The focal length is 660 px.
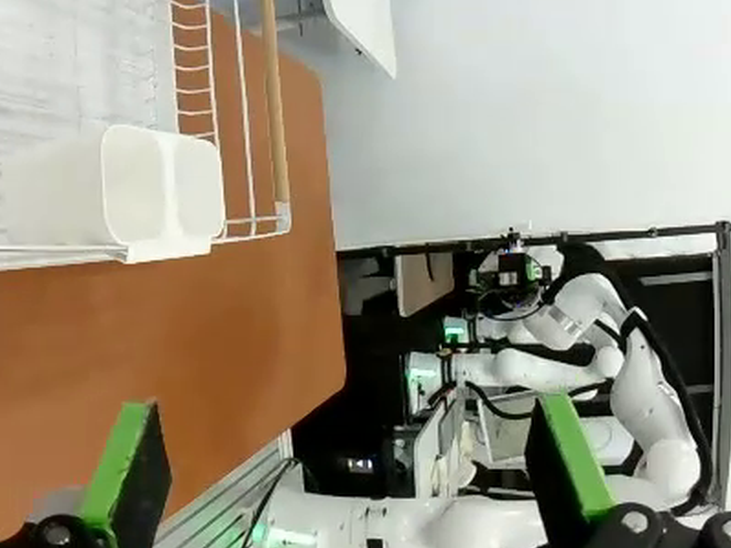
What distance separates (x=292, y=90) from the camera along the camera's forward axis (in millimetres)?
1076

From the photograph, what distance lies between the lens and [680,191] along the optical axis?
1.633 meters

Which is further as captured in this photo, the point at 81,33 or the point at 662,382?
the point at 662,382

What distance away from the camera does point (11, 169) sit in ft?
1.349

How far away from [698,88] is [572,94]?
1.176ft

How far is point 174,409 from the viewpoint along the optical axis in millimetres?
678

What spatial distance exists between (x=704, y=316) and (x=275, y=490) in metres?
4.372

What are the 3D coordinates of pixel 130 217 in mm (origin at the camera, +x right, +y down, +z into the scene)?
(-149, -35, 405)

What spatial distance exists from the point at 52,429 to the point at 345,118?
1.449m

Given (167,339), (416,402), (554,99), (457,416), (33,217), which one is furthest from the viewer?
(457,416)

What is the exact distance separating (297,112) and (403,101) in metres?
0.741

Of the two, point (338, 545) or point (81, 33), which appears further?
point (338, 545)

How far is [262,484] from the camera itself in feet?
3.506

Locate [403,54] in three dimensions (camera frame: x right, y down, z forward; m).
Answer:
(0.109, -0.602, 1.759)

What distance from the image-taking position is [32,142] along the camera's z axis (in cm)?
48.6

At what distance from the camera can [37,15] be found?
0.487m

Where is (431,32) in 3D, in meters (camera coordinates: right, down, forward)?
(0.185, -0.660, 1.736)

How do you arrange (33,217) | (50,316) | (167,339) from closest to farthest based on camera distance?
(33,217) → (50,316) → (167,339)

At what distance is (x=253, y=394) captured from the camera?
0.866 metres

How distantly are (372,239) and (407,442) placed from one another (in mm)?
701

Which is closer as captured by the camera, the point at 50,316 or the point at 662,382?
the point at 50,316

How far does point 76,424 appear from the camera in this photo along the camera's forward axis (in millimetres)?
523

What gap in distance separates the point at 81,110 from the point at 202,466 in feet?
1.353
